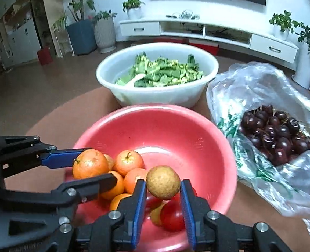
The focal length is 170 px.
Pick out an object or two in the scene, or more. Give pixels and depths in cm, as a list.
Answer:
- small round tan fruit (163, 182): 11.0 cm
- orange (91, 163): 13.4 cm

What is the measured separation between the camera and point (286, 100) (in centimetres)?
20.2

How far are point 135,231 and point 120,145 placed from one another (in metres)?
0.182

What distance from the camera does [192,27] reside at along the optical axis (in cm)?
168.3

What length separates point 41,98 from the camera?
4.762ft

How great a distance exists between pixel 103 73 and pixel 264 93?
286 millimetres

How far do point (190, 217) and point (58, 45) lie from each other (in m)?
3.083

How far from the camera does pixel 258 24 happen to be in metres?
1.339

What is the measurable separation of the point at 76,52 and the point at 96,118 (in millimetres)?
2420

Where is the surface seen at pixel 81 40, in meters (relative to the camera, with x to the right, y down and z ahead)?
(-1.043, -1.240, 1.950)

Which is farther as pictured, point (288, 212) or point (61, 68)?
point (61, 68)

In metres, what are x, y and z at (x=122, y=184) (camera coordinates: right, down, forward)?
(-0.039, 0.068, 0.183)

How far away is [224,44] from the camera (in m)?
1.660

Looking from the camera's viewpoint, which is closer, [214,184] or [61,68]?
[214,184]

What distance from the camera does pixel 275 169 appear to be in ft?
0.489

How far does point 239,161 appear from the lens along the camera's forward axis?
0.584 ft

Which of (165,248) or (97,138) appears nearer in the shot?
(165,248)

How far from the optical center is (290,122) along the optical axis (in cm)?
21.9
